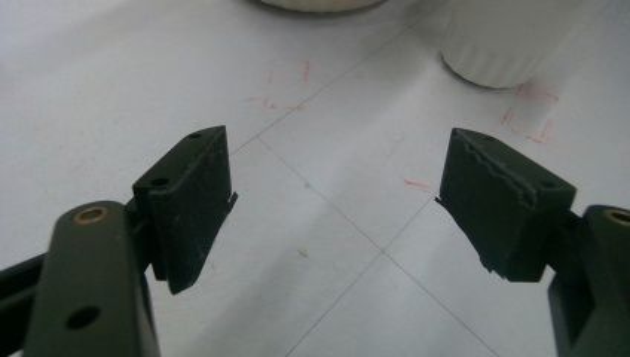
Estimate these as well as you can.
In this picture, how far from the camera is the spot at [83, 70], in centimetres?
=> around 20.4 cm
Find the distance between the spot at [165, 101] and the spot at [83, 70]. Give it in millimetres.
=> around 63 mm
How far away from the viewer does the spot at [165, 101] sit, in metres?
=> around 0.193 m
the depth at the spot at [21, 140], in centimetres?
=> around 17.5 cm
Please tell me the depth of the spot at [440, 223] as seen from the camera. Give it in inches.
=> around 6.3 in
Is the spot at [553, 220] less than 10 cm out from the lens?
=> yes
